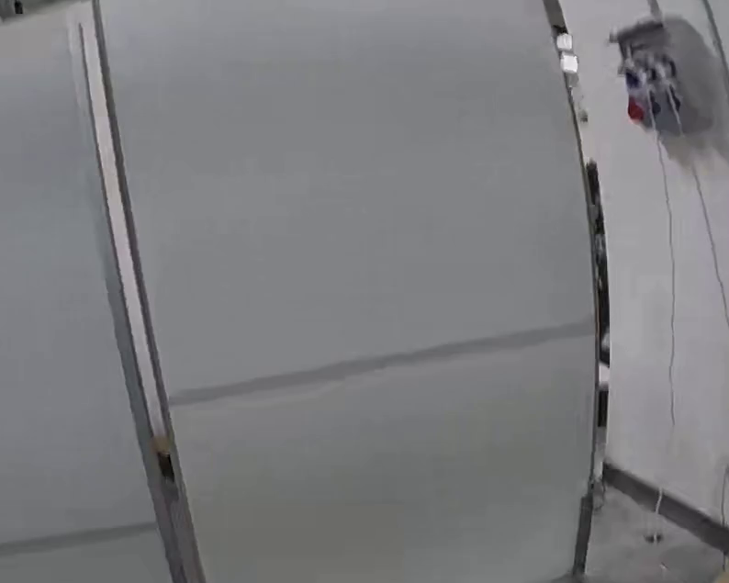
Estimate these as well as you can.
point (424,113) range from camera (metres) = 1.21
point (672,501) depth from viewpoint (metres) = 1.81
range to point (39,514) (metres) = 0.94
point (364,3) to point (672,501) straight line (metres) = 2.02
real distance point (39,514) to point (448,137) (metres) = 1.31
point (403,436) depth (metres) = 1.21
point (364,3) depth (from camera) (metres) = 1.16
point (345,5) distance from viewpoint (metres) = 1.14
